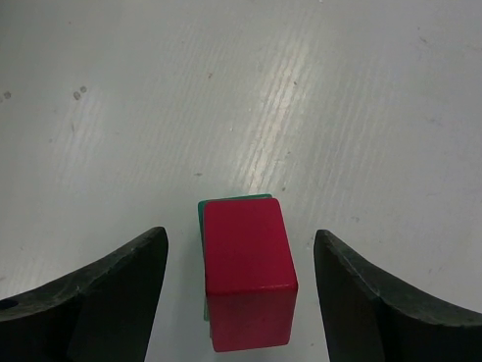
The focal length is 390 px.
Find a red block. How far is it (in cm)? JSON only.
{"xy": [250, 270], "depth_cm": 12.6}
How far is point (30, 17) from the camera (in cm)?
22.0
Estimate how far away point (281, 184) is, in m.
0.228
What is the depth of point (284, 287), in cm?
12.2
